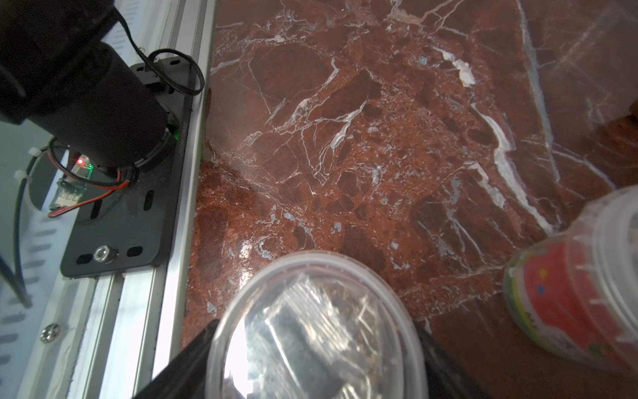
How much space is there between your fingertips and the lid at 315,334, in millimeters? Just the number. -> 23
